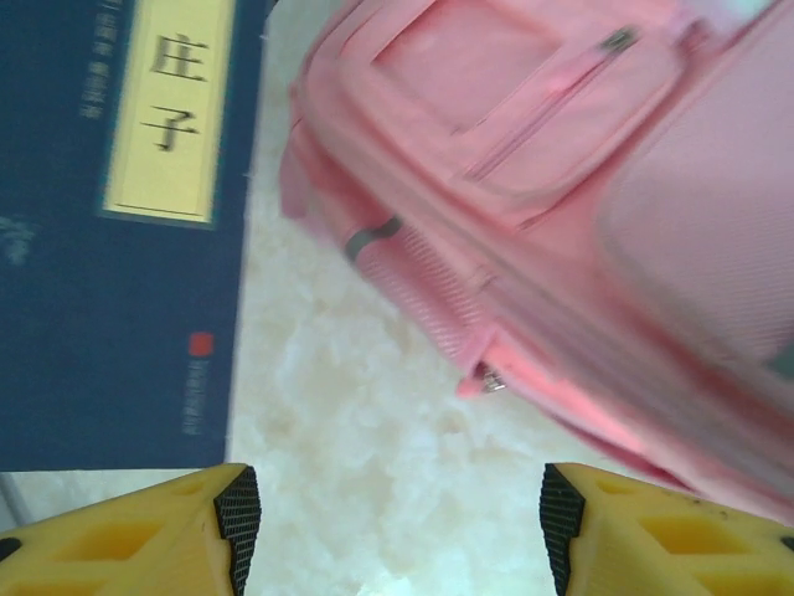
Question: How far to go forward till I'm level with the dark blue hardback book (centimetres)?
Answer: The dark blue hardback book: 10.6 centimetres.

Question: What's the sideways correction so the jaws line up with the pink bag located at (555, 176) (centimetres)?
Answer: 6.7 centimetres right to line up with the pink bag.

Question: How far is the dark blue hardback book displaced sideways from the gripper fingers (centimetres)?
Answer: 9.0 centimetres left, approximately.

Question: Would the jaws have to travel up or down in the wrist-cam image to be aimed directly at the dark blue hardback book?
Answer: Up, toward the dark blue hardback book.

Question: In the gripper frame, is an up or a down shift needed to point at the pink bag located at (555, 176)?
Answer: In the end effector's frame, the vertical direction toward the pink bag located at (555, 176) is up.

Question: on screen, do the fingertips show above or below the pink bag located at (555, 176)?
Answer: The fingertips appear below the pink bag located at (555, 176) in the picture.

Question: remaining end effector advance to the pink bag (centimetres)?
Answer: Roughly 14.0 centimetres.

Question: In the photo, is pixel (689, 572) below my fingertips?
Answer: Yes.

